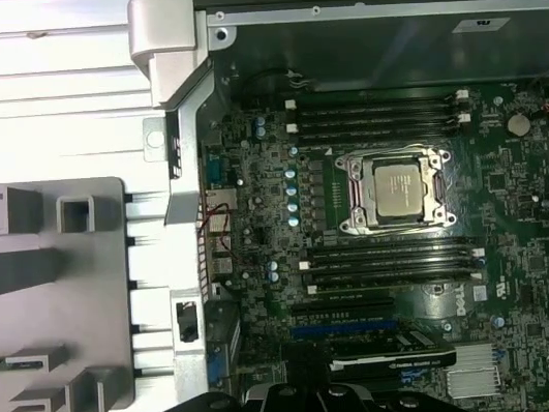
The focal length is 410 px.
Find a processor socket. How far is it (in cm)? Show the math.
Pixel: (396, 183)
Edges: (349, 194), (444, 186)
Apparent size = sqrt((444 - 349)**2 + (194 - 186)**2) = 95 px
Physical size ~ 8.4 cm
Depth = focal length * physical size / apparent size = 410 * 8.4 / 95 = 36.3 cm
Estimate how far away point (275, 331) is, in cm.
35.3
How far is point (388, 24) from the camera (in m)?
0.226
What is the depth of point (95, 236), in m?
0.367
